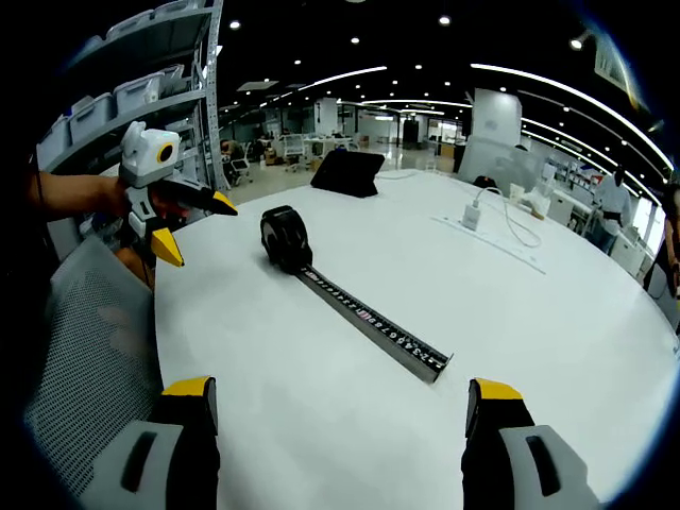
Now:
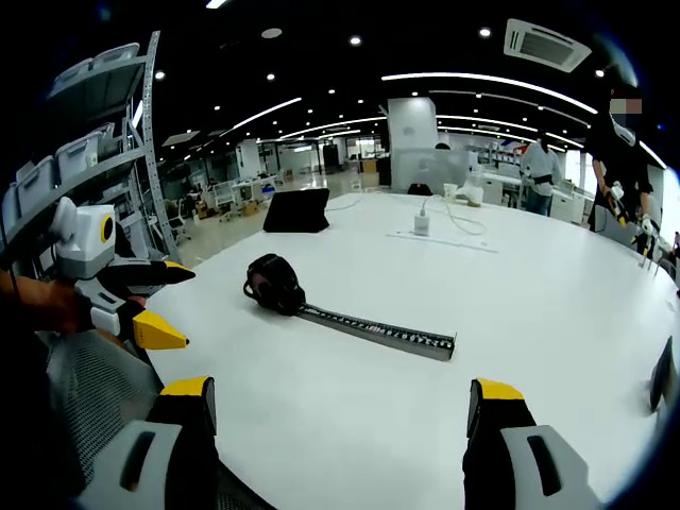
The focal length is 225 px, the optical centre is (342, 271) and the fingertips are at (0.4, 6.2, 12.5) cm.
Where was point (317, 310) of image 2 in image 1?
[317, 276]
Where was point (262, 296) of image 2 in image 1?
[270, 248]
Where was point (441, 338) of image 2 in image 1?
[433, 353]
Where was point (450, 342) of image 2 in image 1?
[441, 362]
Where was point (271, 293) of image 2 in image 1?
[276, 246]
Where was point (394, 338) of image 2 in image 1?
[382, 334]
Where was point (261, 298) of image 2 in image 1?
[269, 249]
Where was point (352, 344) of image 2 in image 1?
[340, 326]
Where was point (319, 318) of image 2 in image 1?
[316, 285]
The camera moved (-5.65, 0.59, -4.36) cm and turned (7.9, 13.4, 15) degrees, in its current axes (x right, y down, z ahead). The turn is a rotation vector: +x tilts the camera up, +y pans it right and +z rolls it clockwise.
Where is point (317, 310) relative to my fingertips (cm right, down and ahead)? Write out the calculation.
Same point in image 1: (317, 276)
Lens distortion: small
Without the rotation = (317, 276) rotated by (-7.9, -13.4, -15) degrees = (268, 322)
Disparity in x = 268 − 317 = -49 px
Pixels from centre = 268 − 342 = -74 px
Depth = (focal length × move right − pixels from centre × move ahead) / disparity = (225 × (-5.65) − (-74) × (-4.36)) / (-49) = (-1271.25 − 322.64) / (-49) = -1593.89 / (-49) = 32.5 cm
Right of the camera = (x − centre x) × depth / focal length = (317 − 342) × 32.5 / 225 = -3.6 cm
Down from the camera = (y − centre y) × depth / focal length = (310 − 271) × 32.5 / 225 = 5.6 cm
Offset = (right, down, depth) − fingertips = (-3.6, 5.6, 32.5) − (0.4, 6.2, 12.5) = (-4.0, -0.6, 20.0) cm
Would the fingertips close on that exact spot? no
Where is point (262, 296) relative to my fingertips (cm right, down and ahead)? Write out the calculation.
Same point in image 1: (270, 248)
Lens distortion: small
Without the rotation = (270, 248) rotated by (-7.9, -13.4, -15) degrees = (207, 307)
Disparity in x = 207 − 262 = -55 px
Pixels from centre = 207 − 342 = -135 px
Depth = (focal length × move right − pixels from centre × move ahead) / disparity = (225 × (-5.65) − (-135) × (-4.36)) / (-55) = (-1271.25 − 588.6) / (-55) = -1859.85 / (-55) = 33.8 cm
Right of the camera ≈ -12.6 cm
Down from the camera ≈ 4.0 cm
Offset = (right, down, depth) − fingertips = (-12.6, 4.0, 33.8) − (0.4, 6.2, 12.5) = (-13.0, -2.2, 21.3) cm
Would the fingertips close on that exact spot? no
